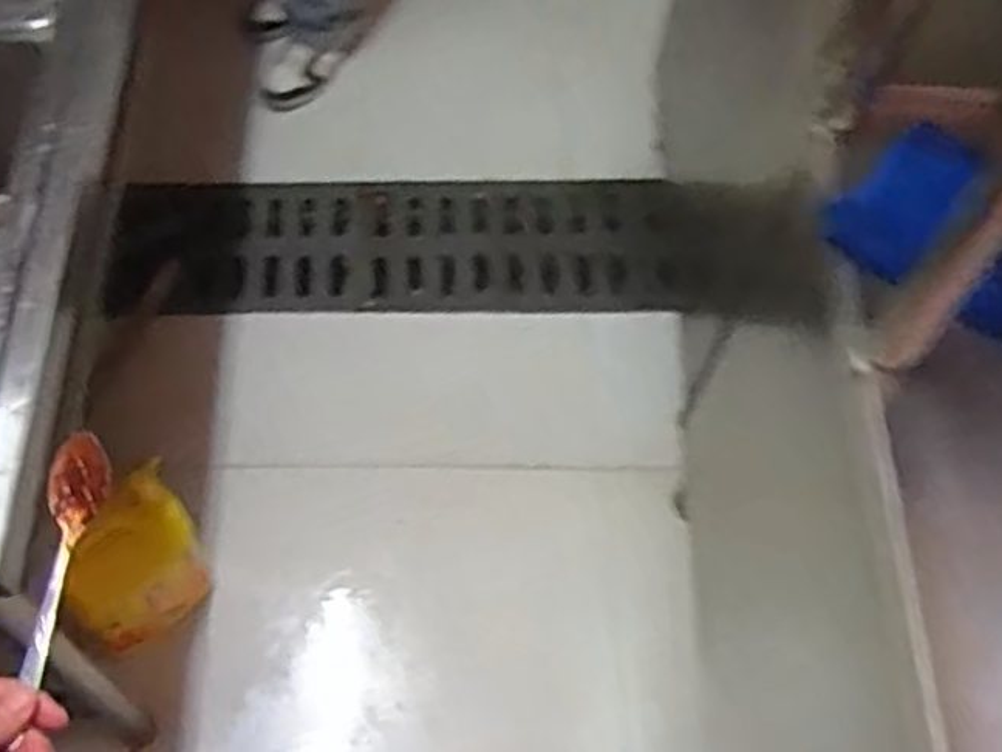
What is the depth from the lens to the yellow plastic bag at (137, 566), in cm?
134.2
